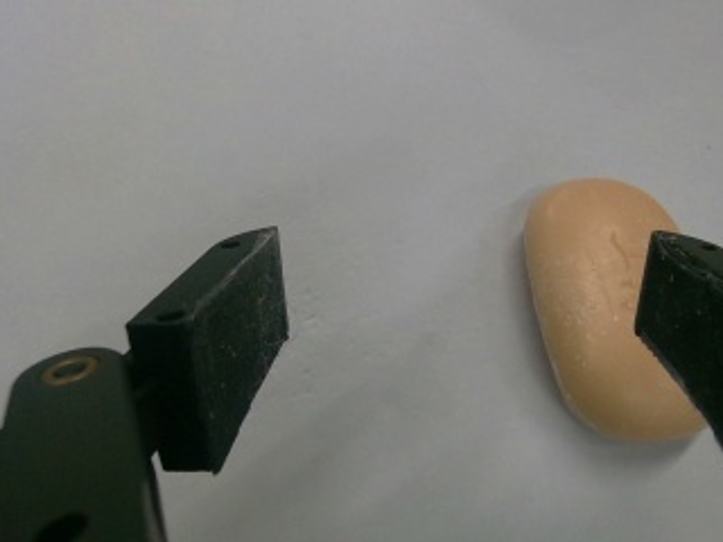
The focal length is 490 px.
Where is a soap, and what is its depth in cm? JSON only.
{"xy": [595, 217], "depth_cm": 16.2}
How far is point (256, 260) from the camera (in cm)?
9.2
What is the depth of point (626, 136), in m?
0.22
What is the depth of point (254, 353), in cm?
9.0
